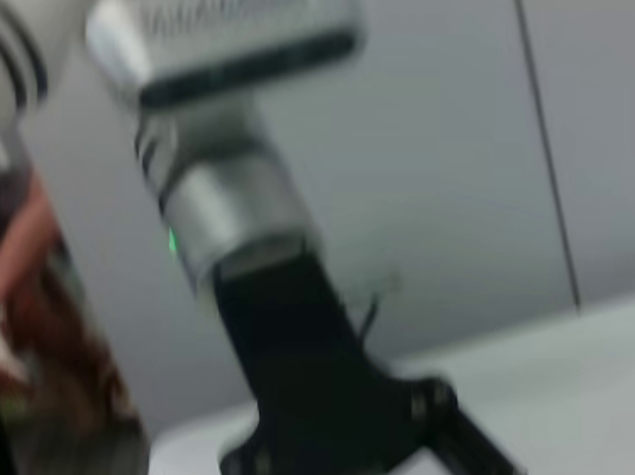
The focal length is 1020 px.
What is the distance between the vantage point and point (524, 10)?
0.750m

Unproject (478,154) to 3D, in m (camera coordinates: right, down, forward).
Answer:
(0.123, -0.063, 0.785)

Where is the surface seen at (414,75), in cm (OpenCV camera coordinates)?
(7.1, -12.0, 76.3)

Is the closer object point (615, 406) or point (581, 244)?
point (615, 406)

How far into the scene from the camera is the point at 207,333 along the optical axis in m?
0.841

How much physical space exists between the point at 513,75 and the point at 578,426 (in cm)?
27.5

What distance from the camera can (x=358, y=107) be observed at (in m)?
0.770

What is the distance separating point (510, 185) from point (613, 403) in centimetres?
21.5

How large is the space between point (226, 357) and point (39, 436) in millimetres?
1722

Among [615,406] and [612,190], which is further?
[612,190]

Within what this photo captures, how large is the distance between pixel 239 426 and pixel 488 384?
184mm

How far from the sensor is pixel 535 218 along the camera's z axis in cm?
80.5

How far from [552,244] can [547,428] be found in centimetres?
21.6

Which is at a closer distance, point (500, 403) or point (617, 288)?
point (500, 403)

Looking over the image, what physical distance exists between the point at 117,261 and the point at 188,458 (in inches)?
7.19

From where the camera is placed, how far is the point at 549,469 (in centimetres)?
59.5

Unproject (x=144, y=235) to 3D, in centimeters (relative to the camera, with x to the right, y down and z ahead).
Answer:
(-13.6, -0.1, 81.2)

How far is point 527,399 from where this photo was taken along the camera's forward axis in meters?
0.673

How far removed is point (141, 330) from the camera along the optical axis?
0.844 metres

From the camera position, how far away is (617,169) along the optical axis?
79.3 centimetres

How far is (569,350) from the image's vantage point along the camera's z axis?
0.717 metres
